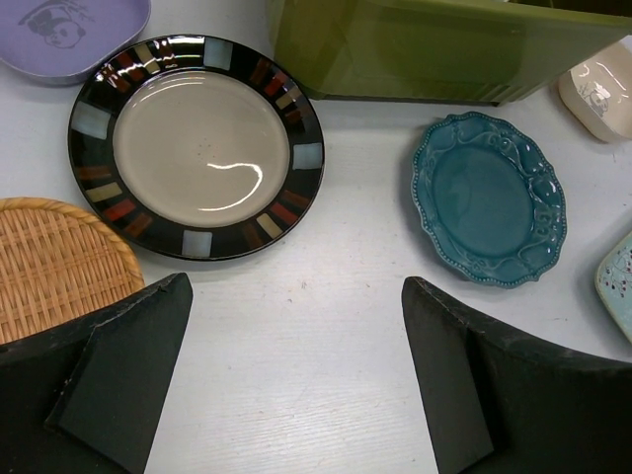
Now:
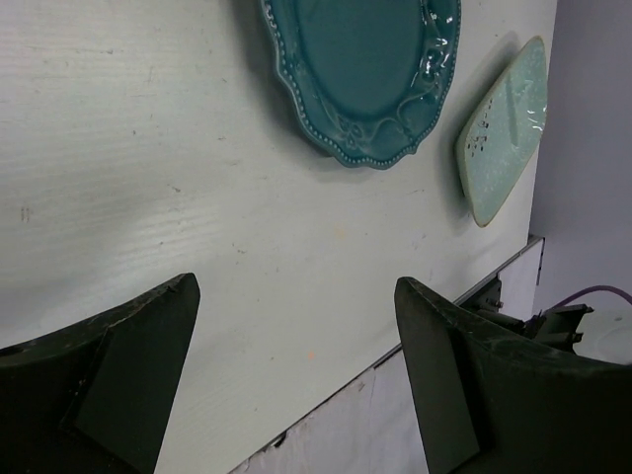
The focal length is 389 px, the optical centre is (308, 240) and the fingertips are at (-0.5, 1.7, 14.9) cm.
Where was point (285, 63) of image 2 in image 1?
[426, 223]
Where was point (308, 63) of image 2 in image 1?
[443, 225]
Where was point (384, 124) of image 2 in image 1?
[507, 261]
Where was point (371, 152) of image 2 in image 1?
[495, 275]
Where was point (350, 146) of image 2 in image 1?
[475, 270]
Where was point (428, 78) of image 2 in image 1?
[542, 232]
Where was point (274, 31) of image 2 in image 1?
[419, 208]
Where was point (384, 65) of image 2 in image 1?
[502, 226]
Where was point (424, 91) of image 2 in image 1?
[540, 241]
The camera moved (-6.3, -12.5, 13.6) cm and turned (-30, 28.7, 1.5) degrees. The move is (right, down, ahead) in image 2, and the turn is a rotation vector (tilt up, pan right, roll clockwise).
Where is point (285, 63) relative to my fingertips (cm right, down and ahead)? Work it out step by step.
Match in image 1: (426, 223)
Lens distortion: small
With the camera's turn undone = (426, 223) rotated by (30, -28.7, -1.5) degrees = (221, -10)
Parallax in y = -10 - 63 = -73 px
Pixels from centre = -10 - 240 = -250 px
Depth = (focal length · move down - pixels from centre · move ahead) / parallax = (389 · (-12.5) - (-250) · 13.6) / (-73) = (-4862.5 - (-3400)) / (-73) = -1462.5 / (-73) = 20.0 cm
Right of the camera = (x - centre x) · depth / focal length = (285 - 308) · 20.0 / 389 = -1.2 cm
Down from the camera = (y - centre y) · depth / focal length = (63 - 240) · 20.0 / 389 = -9.1 cm
Offset = (right, down, depth) - fingertips = (-1.2, -9.1, 20.0) - (-0.5, 1.7, 14.9) = (-0.7, -10.8, 5.1) cm
Is that point where the fingertips would close? no
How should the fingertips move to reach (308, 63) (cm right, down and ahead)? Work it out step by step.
Match in image 1: (443, 225)
Lens distortion: small
With the camera's turn undone = (443, 225) rotated by (30, -28.7, -1.5) degrees = (240, -5)
Parallax in x = 240 - 308 = -68 px
Pixels from centre = 240 - 308 = -68 px
Depth = (focal length · move right - pixels from centre · move ahead) / parallax = (389 · (-6.3) - (-68) · 13.6) / (-68) = (-2450.7 - (-924.8)) / (-68) = -1525.9 / (-68) = 22.4 cm
Right of the camera = (x - centre x) · depth / focal length = (308 - 308) · 22.4 / 389 = 0.0 cm
Down from the camera = (y - centre y) · depth / focal length = (63 - 240) · 22.4 / 389 = -10.2 cm
Offset = (right, down, depth) - fingertips = (0.0, -10.2, 22.4) - (-0.5, 1.7, 14.9) = (0.5, -11.9, 7.5) cm
Is that point where the fingertips would close? no
